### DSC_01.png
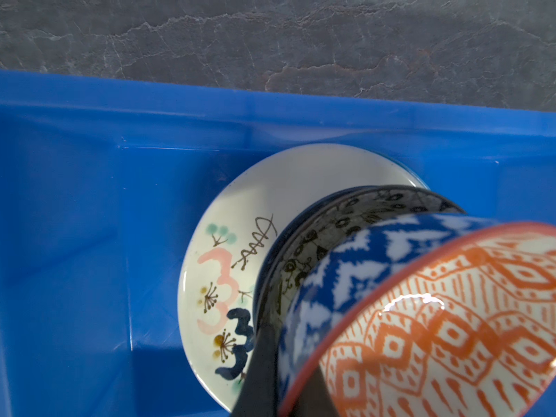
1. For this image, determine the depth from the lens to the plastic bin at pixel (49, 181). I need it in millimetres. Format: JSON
{"value_mm": 113}
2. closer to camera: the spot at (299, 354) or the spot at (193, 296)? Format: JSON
{"value": "spot at (299, 354)"}
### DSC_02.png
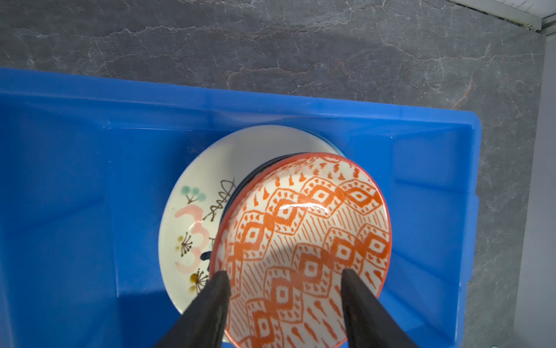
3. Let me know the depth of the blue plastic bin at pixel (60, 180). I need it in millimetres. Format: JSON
{"value_mm": 128}
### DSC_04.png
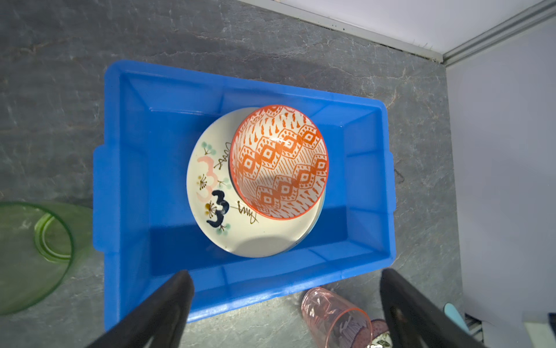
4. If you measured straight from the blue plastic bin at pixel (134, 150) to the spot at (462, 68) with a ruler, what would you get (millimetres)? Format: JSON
{"value_mm": 784}
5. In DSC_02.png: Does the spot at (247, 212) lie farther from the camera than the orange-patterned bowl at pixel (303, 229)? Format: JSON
{"value": false}
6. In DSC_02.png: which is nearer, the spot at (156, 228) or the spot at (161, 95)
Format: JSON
{"value": "spot at (161, 95)"}
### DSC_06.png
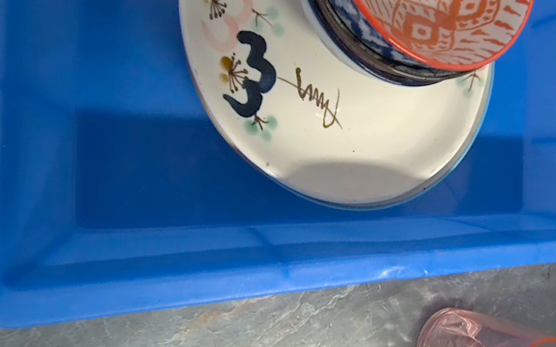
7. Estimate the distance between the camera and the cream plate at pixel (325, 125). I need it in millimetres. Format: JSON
{"value_mm": 237}
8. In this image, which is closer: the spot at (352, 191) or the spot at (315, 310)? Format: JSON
{"value": "spot at (352, 191)"}
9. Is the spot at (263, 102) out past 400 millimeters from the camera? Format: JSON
{"value": false}
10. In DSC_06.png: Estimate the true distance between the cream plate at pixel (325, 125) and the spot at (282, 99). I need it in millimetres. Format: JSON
{"value_mm": 30}
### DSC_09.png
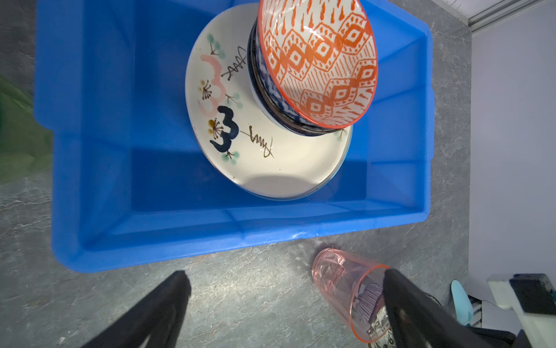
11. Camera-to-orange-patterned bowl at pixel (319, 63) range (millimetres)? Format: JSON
{"value_mm": 203}
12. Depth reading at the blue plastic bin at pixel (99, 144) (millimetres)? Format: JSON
{"value_mm": 134}
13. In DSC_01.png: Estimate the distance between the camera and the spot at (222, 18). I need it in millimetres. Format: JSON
{"value_mm": 178}
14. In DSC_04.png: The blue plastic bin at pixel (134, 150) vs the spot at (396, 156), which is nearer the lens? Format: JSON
{"value": "blue plastic bin at pixel (134, 150)"}
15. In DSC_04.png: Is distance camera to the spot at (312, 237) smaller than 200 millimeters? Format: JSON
{"value": false}
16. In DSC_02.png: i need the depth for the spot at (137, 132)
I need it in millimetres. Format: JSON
{"value_mm": 183}
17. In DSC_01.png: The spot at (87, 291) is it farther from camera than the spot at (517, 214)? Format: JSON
{"value": false}
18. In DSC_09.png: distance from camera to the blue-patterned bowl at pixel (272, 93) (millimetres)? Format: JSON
{"value_mm": 147}
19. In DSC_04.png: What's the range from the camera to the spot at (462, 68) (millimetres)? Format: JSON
{"value_mm": 545}
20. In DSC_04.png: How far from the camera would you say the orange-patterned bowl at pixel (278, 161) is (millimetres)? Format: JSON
{"value_mm": 261}
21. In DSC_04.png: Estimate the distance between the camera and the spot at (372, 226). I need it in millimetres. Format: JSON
{"value_mm": 334}
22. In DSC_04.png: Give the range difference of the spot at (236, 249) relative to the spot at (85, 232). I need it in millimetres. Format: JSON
{"value_mm": 68}
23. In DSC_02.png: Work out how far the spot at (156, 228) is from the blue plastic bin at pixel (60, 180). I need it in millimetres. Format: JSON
{"value_mm": 85}
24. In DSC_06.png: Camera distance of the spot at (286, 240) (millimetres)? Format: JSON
{"value_mm": 211}
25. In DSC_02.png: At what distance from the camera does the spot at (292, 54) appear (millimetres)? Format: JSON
{"value_mm": 229}
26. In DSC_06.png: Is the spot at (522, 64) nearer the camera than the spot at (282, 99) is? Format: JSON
{"value": false}
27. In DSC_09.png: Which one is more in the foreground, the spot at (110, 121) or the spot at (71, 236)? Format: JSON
{"value": "spot at (71, 236)"}
